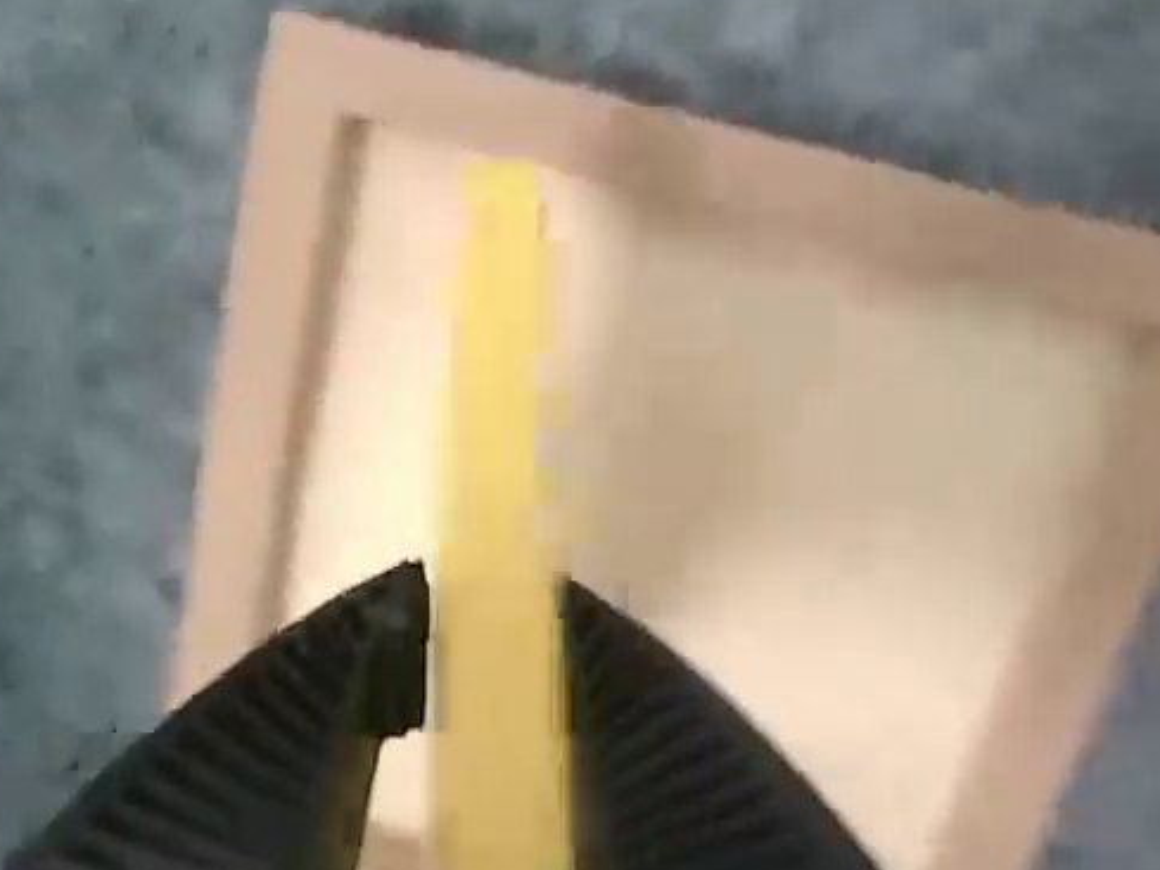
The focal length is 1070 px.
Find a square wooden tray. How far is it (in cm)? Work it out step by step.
Position in the image: (900, 418)
Opposite edges: (215, 381), (1134, 617)
Span in pixels = sqrt((1134 - 215)**2 + (617 - 381)**2) = 949 px
True span ~ 12.9 cm
Depth = focal length * true span / span in pixels = 1070 * 12.9 / 949 = 14.5 cm
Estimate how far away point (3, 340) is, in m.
0.155
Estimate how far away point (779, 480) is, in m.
0.148
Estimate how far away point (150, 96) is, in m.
0.143
